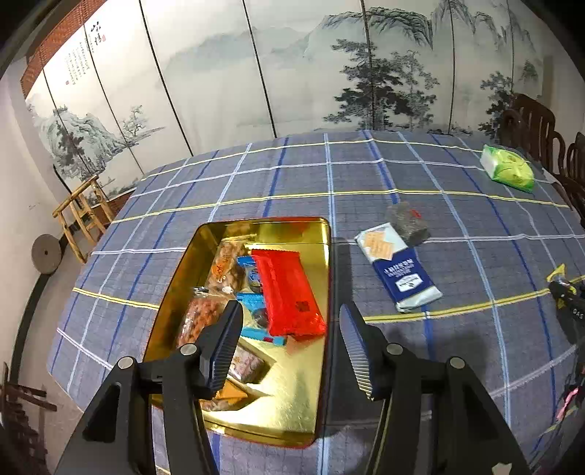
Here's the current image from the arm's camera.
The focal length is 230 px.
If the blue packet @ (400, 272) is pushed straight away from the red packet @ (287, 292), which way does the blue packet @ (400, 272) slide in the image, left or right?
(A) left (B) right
(B) right
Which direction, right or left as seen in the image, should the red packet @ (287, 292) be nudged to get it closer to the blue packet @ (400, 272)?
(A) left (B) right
(B) right
